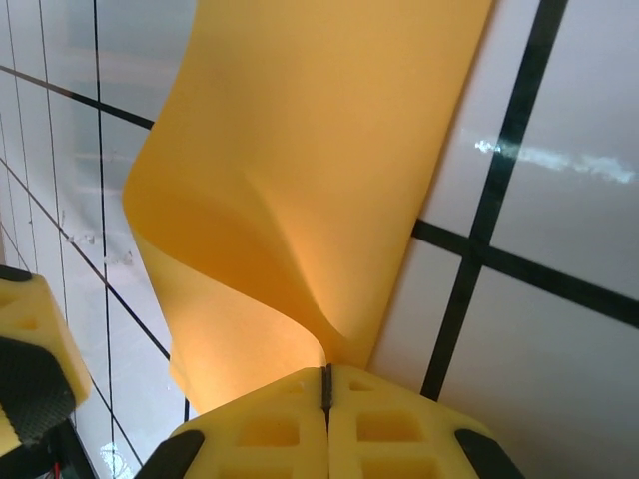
The surface at (339,198) is at a depth of 8.7 cm.
Weighing the surface at (481,434) against the surface at (149,225) for camera distance, the nearer is the surface at (481,434).
From the lens, the surface at (553,462) is about 6.7 cm away.
As for the surface at (136,443) and the surface at (210,375), the farther away is the surface at (136,443).
The range from the camera to the surface at (333,193) is 8.8 cm.
The real-world distance between the surface at (210,375) and the surface at (149,225) is approximately 5.6 cm.
